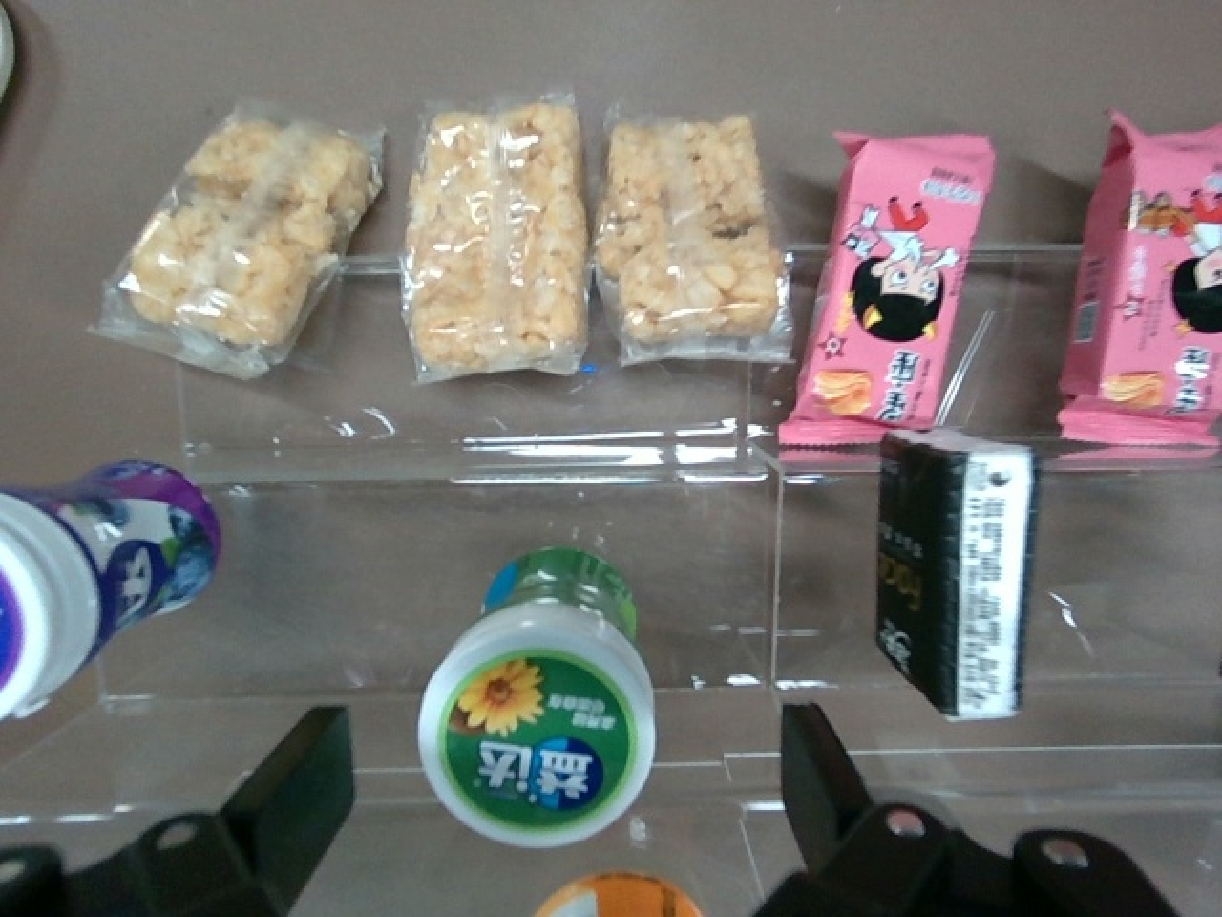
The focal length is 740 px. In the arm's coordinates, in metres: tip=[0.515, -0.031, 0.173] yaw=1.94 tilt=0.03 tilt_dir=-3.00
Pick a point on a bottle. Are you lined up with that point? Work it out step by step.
Bottle: pixel (537, 707)
Spot straight below the gripper: (576, 688)
Error right in the image ~ -0.009 m
Error up in the image ~ -0.005 m
Image right, in the arm's axes = (cos(yaw), sin(yaw)) = (cos(1.94), sin(1.94)) = (-0.361, 0.933)
Image up, in the arm's axes = (-sin(yaw), cos(yaw)) = (-0.933, -0.361)
Move = error right * image right + error up * image up = -0.009 * (-0.361, 0.933) + (-0.005) * (-0.933, -0.361) = (0.008, -0.007) m
Goal = tip + move = (0.515, -0.031) + (0.008, -0.007) = (0.523, -0.038) m
Length of the move = sqrt(0.008**2 + (-0.007)**2) = 0.011 m
Lined up (within 0.02 m)? 0.011 < 0.02, so yes
